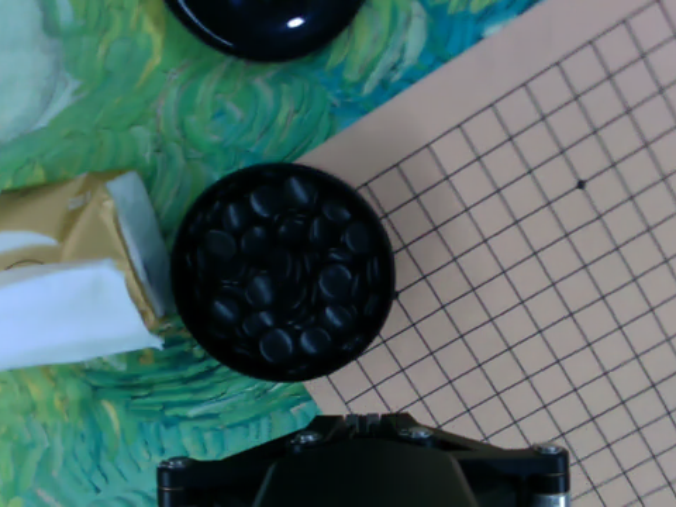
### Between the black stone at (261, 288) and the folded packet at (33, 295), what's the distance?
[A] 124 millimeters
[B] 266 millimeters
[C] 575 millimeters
A

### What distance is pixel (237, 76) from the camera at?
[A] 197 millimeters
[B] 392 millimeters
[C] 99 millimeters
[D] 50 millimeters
B

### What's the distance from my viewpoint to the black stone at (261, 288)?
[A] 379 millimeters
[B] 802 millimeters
A

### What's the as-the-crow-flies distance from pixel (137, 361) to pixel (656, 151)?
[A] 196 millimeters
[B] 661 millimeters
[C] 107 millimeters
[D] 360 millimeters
D

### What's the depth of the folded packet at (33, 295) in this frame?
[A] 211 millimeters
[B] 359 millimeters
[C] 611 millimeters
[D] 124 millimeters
B

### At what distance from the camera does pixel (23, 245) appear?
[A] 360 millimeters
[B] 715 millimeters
A

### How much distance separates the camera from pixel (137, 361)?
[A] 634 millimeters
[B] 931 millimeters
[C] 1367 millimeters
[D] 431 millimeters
D

